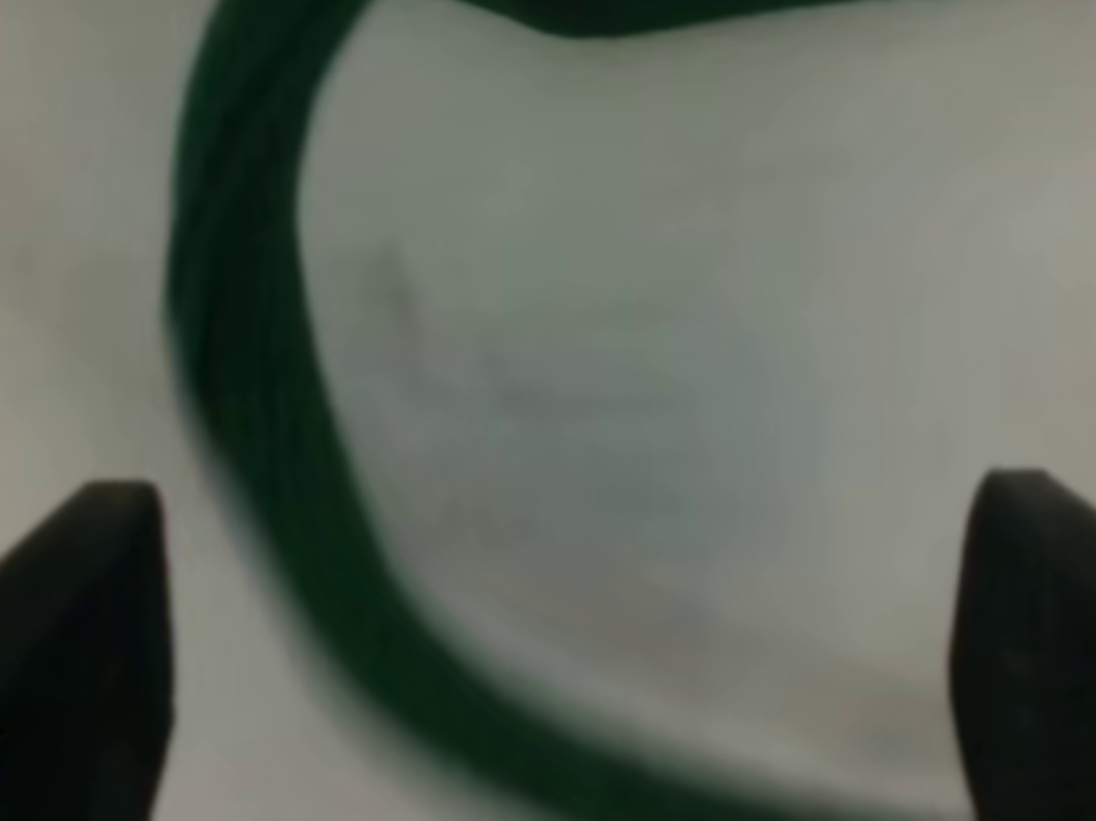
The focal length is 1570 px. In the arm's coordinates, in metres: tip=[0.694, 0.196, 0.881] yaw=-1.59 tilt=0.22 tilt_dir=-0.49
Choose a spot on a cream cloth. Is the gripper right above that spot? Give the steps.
Cream cloth: pixel (712, 274)
Spot straight below the gripper: (449, 222)
Offset right in the picture ~ 0.043 m
Offset up in the picture ~ -0.009 m
Picture right, in the arm's axes = (cos(yaw), sin(yaw)) = (cos(-1.59), sin(-1.59)) = (-0.019, -1.000)
Picture up, in the arm's axes = (-sin(yaw), cos(yaw)) = (1.000, -0.019)
Move = offset right * picture right + offset up * picture up = 0.043 * (-0.019, -1.000) + (-0.009) * (1.000, -0.019) = (-0.010, -0.043) m
Target = tip + move = (0.694, 0.196) + (-0.010, -0.043) = (0.684, 0.153) m
Distance to move = sqrt((-0.010)**2 + (-0.043)**2) = 0.044 m
Lined up (within 0.02 m)? 0.044 >= 0.02, so no
